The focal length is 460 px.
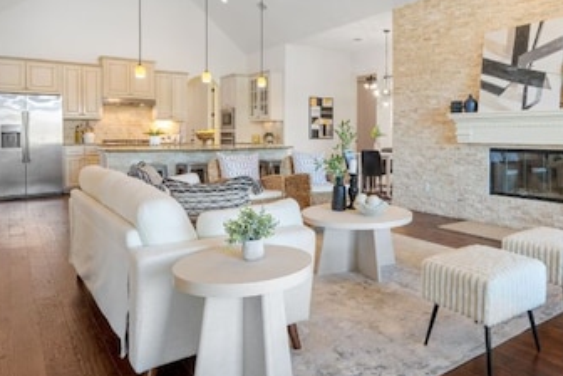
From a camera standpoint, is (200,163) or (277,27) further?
(277,27)

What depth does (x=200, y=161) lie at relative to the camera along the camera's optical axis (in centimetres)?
628

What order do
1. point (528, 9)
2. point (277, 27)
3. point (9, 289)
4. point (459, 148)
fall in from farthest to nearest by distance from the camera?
point (277, 27) → point (459, 148) → point (528, 9) → point (9, 289)

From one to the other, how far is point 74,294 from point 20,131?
226 inches

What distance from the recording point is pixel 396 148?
21.9 ft

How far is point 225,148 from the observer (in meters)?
6.30

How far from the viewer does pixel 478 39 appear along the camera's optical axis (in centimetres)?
527

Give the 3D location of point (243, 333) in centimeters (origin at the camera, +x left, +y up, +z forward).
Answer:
(13, -56, 192)

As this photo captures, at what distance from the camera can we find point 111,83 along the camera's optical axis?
906cm

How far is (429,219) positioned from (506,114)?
170cm

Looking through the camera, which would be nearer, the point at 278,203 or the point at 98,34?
the point at 278,203

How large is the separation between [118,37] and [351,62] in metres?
4.78

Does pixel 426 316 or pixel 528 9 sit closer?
pixel 426 316

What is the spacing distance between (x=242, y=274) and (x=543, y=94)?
4.25 metres

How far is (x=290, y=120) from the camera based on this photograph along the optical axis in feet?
30.9

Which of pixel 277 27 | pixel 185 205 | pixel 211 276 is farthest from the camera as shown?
pixel 277 27

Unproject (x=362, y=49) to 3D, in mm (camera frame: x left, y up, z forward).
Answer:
(-1806, 3042, 9680)

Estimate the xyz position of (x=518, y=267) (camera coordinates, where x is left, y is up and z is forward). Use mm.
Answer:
(-1236, -412, 2282)

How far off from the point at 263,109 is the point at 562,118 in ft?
21.3

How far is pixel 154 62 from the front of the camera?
953 centimetres

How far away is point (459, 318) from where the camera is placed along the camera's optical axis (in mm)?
2791

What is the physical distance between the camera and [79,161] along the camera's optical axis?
887 cm

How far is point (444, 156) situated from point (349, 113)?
4.52 m
